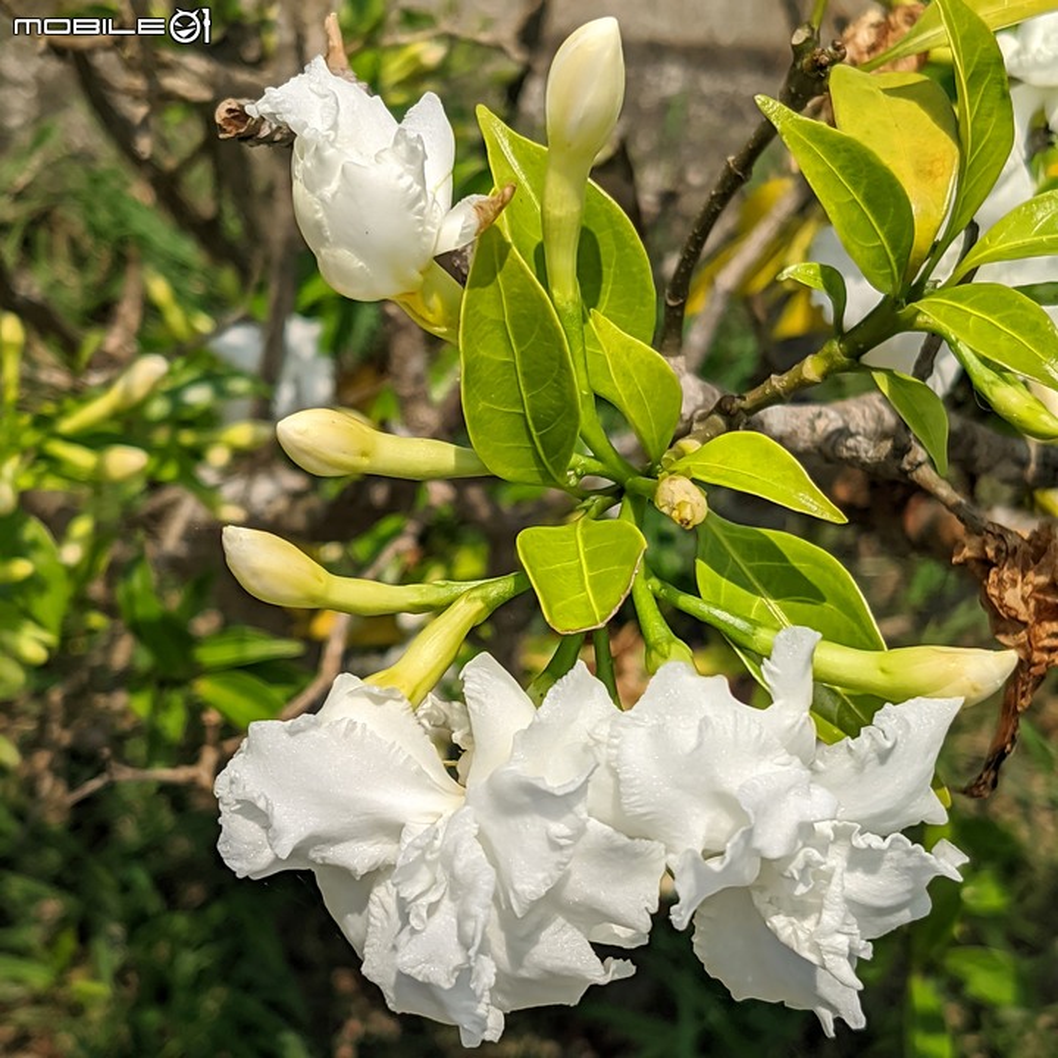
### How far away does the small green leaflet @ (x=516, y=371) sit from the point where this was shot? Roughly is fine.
Estimated at 0.21 metres.

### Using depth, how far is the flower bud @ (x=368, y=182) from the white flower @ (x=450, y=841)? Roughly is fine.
Somewhere around 0.08 metres.

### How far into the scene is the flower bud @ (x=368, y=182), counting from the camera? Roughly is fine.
Approximately 0.21 metres.

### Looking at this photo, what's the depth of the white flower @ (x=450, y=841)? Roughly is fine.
I'd say 0.19 metres.

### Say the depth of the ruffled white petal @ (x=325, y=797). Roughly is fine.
The ruffled white petal @ (x=325, y=797) sits about 0.19 metres away.

